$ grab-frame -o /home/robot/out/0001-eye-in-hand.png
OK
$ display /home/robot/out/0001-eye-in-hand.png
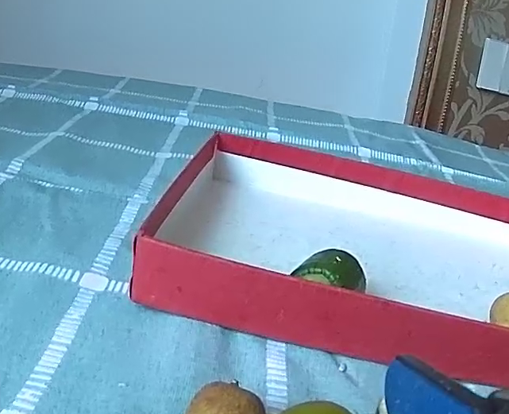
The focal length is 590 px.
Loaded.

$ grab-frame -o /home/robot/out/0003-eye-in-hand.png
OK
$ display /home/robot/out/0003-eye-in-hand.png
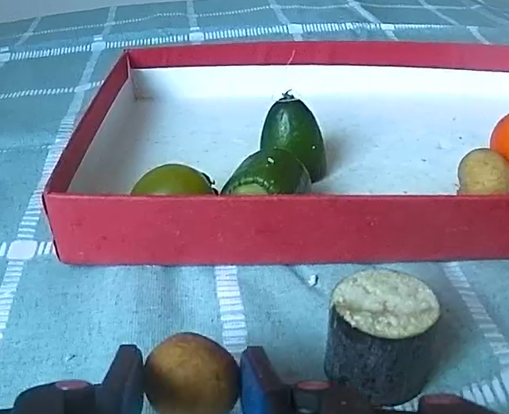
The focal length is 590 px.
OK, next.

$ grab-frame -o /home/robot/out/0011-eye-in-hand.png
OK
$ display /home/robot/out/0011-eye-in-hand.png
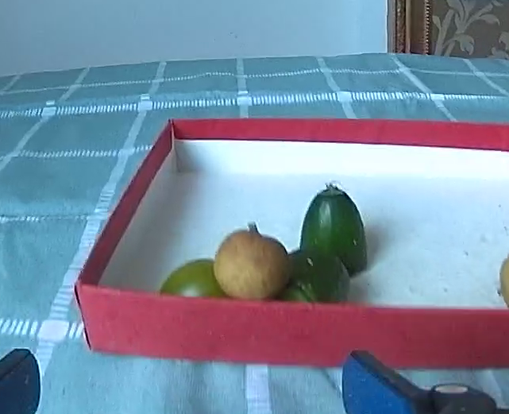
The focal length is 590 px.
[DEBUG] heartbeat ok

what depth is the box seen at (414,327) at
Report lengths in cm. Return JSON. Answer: {"estimate_cm": 20.3}
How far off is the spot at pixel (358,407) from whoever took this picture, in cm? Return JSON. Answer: {"estimate_cm": 12.7}
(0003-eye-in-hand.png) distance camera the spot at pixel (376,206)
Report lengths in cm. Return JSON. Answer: {"estimate_cm": 21.1}
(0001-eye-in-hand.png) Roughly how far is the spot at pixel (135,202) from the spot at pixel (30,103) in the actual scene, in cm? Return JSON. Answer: {"estimate_cm": 24.4}
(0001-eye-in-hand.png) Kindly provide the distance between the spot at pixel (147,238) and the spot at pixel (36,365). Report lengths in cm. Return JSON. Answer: {"estimate_cm": 7.0}
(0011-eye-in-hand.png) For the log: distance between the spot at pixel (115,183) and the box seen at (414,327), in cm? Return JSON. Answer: {"estimate_cm": 23.6}
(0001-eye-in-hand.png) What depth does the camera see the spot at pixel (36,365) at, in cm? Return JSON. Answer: {"estimate_cm": 20.8}
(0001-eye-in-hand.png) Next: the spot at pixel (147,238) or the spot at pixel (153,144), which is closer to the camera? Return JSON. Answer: {"estimate": "spot at pixel (147,238)"}
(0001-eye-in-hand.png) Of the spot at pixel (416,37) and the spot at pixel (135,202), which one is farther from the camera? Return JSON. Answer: {"estimate": "spot at pixel (416,37)"}
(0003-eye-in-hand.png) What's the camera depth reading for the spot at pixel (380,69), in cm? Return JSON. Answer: {"estimate_cm": 37.6}
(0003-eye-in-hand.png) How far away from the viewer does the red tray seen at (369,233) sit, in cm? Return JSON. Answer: {"estimate_cm": 22.0}
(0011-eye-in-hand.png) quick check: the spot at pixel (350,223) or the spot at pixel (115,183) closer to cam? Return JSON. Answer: {"estimate": "spot at pixel (350,223)"}
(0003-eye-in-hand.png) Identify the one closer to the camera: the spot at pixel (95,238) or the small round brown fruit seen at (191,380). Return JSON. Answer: {"estimate": "small round brown fruit seen at (191,380)"}
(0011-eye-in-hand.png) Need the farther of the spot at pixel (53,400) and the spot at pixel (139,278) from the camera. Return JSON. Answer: {"estimate": "spot at pixel (139,278)"}
